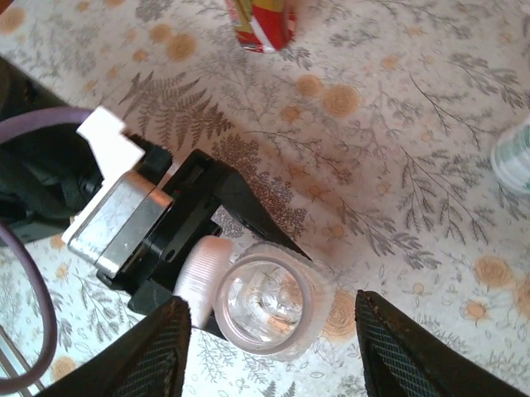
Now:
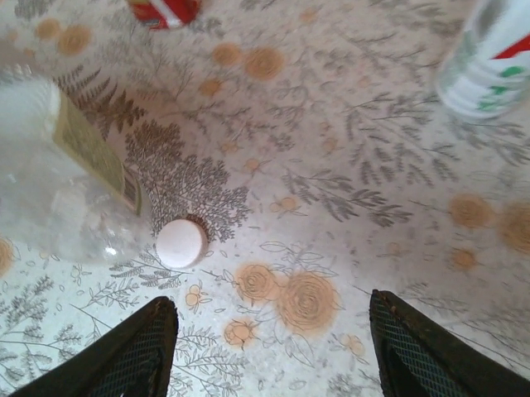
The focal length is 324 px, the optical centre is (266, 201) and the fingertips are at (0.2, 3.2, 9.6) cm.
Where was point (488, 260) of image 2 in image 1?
[497, 317]
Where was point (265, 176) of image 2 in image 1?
[323, 203]
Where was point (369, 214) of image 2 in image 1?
[404, 255]
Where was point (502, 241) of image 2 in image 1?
[514, 304]
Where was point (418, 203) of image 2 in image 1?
[449, 255]
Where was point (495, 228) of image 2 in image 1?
[511, 292]
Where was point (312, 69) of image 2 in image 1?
[382, 115]
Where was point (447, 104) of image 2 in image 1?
[497, 174]
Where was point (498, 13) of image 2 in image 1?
out of view
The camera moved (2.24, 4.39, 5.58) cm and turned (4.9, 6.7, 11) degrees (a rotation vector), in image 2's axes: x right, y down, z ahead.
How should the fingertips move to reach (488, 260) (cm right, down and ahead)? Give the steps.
In image 1: (497, 317)
Lens distortion: small
With the camera's turn undone = (497, 317) rotated by (-4.9, -6.7, -11) degrees = (468, 298)
Parallax in y = 298 - 260 = 38 px
Pixels from centre = 298 - 201 = 97 px
Depth = (focal length * move down - pixels from centre * move ahead) / parallax = (324 * 4.39 - 97 * 5.58) / 38 = (1422.36 - 541.26) / 38 = 881.1 / 38 = 23.2 cm
Right of the camera ~ 16.2 cm
Down from the camera ~ 4.3 cm
From the fingertips = (right, down, depth) - fingertips = (16.2, 4.3, 23.2) - (0.2, 3.2, 9.6) = (16.0, 1.1, 13.6) cm
Would closing now pinch that exact spot? no
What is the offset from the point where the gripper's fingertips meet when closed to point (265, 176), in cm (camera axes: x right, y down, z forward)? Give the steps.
In image 1: (323, 203)
Lens distortion: small
With the camera's turn undone = (323, 203) rotated by (-4.9, -6.7, -11) degrees = (287, 223)
Parallax in y = 223 - 176 = 47 px
Pixels from centre = 223 - 201 = 22 px
Depth = (focal length * move down - pixels from centre * move ahead) / parallax = (324 * 4.39 - 22 * 5.58) / 47 = (1422.36 - 122.76) / 47 = 1299.6 / 47 = 27.7 cm
Right of the camera = (x - centre x) * depth / focal length = (265 - 266) * 27.7 / 324 = -0.1 cm
Down from the camera = (y - centre y) * depth / focal length = (176 - 201) * 27.7 / 324 = -2.1 cm
From the fingertips = (right, down, depth) - fingertips = (-0.1, -2.1, 27.7) - (0.2, 3.2, 9.6) = (-0.3, -5.3, 18.1) cm
Would closing now pinch that exact spot? no
